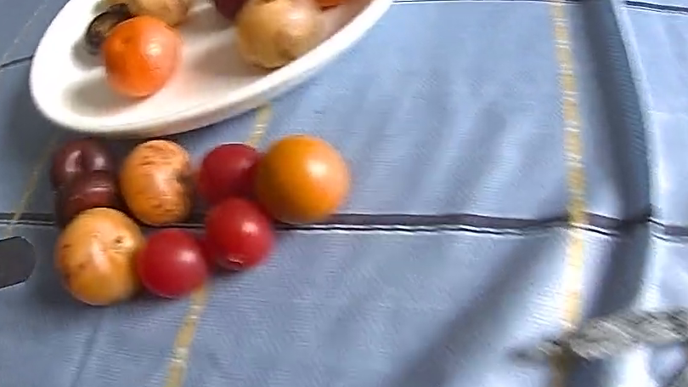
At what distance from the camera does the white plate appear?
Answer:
Roughly 0.288m
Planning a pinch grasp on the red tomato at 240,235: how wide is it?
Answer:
Roughly 0.029m
